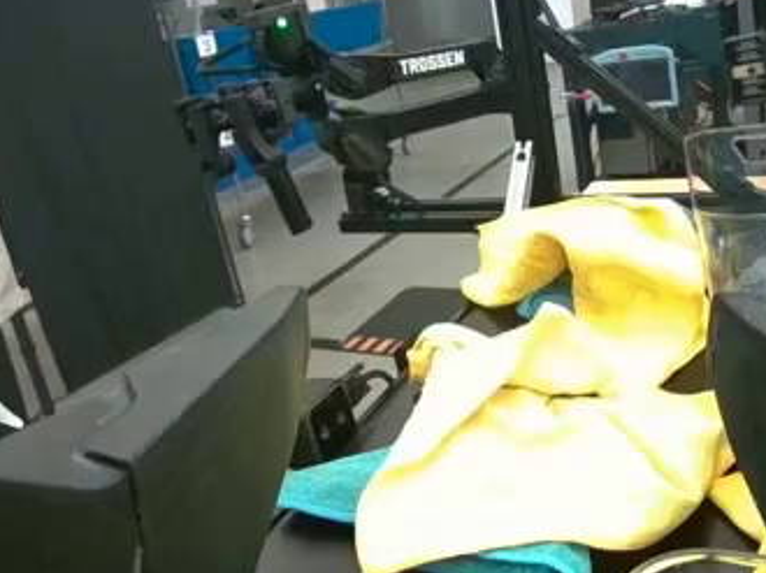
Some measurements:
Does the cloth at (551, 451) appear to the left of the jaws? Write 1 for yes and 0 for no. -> 0
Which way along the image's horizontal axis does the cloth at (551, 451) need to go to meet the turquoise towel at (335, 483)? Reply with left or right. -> Left.
